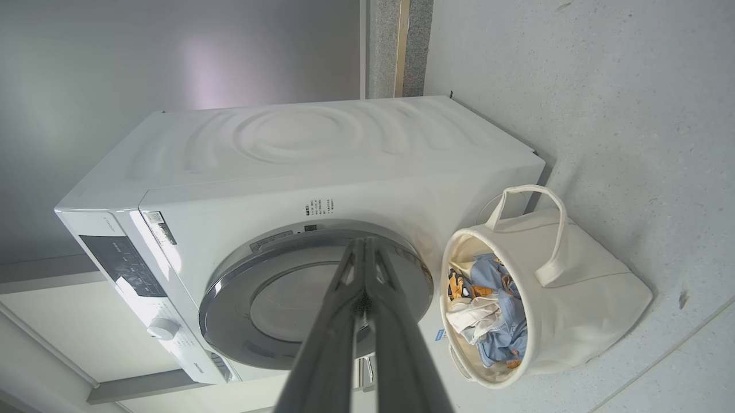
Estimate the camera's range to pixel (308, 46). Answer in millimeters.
About 1165 mm.
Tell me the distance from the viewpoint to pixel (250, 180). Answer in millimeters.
About 445 mm.
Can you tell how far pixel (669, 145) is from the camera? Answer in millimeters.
About 358 mm.
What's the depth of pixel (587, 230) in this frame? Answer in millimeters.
About 491 mm.
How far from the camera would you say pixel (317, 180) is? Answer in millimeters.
About 456 mm.
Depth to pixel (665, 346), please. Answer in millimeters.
About 379 mm.
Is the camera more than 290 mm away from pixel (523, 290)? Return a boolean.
True
